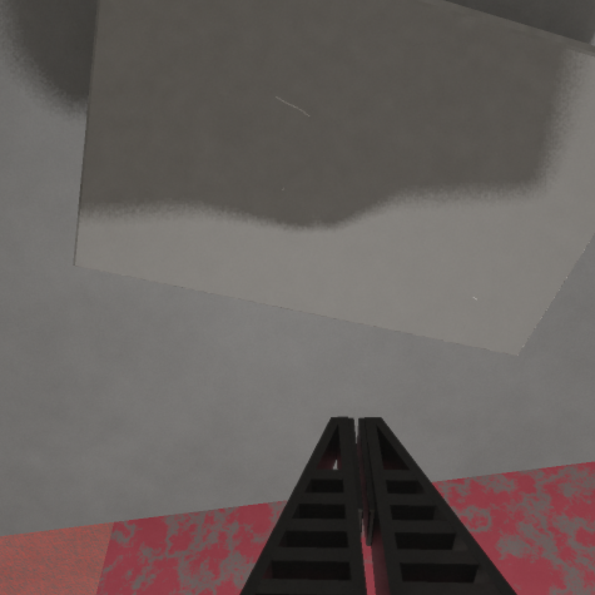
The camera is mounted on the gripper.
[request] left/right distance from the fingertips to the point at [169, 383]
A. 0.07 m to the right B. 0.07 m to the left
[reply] B
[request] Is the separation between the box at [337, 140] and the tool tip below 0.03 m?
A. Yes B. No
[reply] B
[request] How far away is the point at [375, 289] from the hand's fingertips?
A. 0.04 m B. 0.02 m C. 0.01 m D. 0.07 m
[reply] D
